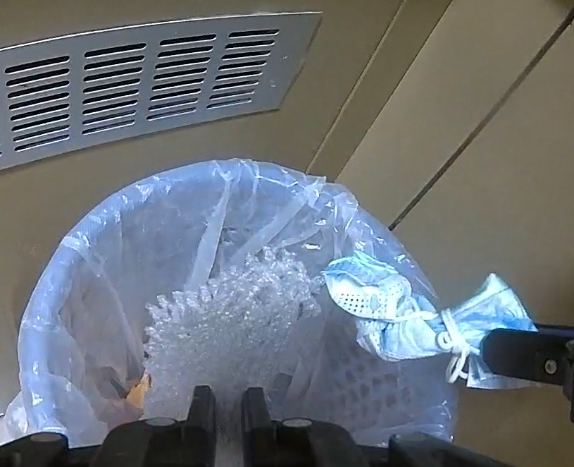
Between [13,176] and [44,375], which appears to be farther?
[13,176]

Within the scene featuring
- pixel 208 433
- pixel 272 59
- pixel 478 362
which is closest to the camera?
pixel 208 433

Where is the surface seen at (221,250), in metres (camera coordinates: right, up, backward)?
(-0.044, -0.011, -0.353)

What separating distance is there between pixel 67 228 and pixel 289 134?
16.7 cm

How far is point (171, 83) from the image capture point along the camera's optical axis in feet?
0.87

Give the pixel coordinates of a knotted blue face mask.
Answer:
(414, 317)

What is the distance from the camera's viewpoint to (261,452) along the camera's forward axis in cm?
9.7

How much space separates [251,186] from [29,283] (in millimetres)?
187

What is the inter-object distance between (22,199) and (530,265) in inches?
12.58

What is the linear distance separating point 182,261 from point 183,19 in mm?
170

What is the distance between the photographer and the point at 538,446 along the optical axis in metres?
0.33

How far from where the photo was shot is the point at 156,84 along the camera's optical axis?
25.9 centimetres

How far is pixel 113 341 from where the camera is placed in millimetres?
324

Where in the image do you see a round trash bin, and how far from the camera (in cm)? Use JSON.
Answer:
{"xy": [75, 275], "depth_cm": 26.4}

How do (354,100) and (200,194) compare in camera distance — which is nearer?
(200,194)

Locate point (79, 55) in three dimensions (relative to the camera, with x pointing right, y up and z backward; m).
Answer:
(-0.092, 0.082, -0.215)

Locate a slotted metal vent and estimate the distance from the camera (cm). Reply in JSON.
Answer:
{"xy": [96, 99], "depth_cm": 24.5}

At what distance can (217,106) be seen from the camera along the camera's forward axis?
0.30 meters

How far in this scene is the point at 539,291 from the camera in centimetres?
31.6

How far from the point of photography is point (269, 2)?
24.6cm
